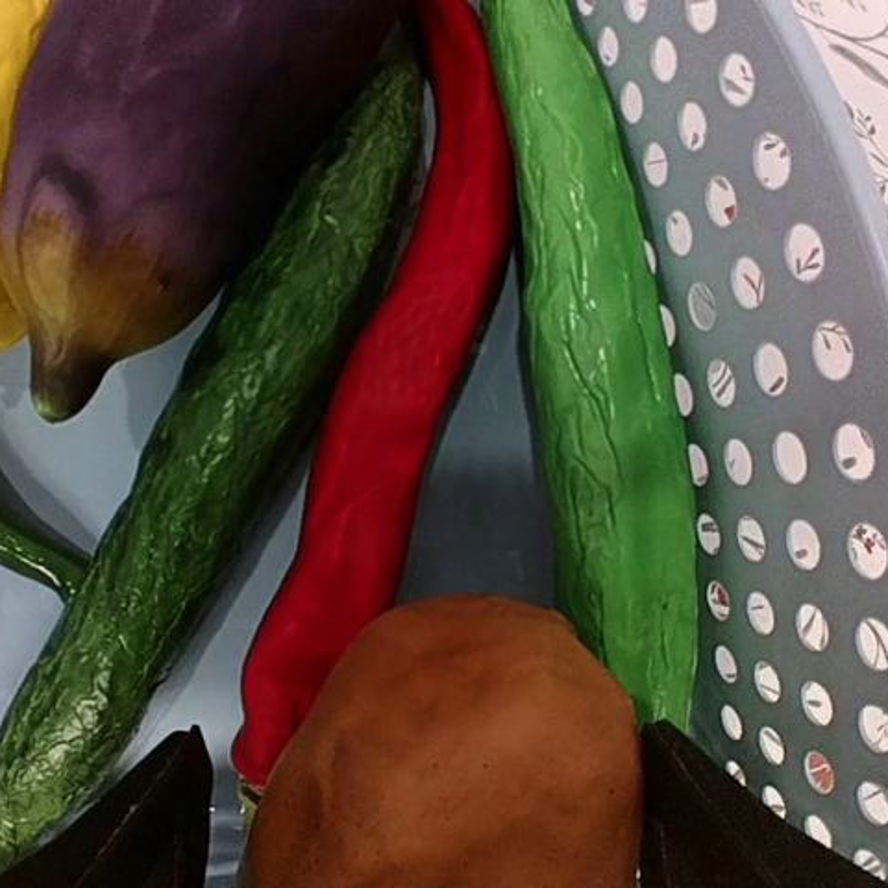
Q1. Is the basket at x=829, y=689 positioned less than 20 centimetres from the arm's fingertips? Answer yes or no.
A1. Yes.

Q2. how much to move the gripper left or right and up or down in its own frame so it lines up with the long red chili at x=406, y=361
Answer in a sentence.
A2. The alignment correction needed for the long red chili at x=406, y=361 in the end effector's frame is 0.2 centimetres left and 4.9 centimetres up.

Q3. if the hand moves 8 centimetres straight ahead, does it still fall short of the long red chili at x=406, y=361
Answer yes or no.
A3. No.

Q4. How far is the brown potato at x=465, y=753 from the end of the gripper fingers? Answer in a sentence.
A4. The distance from the fingertips to the brown potato at x=465, y=753 is 2.2 centimetres.

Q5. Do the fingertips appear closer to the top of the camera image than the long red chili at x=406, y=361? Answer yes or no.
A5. No.

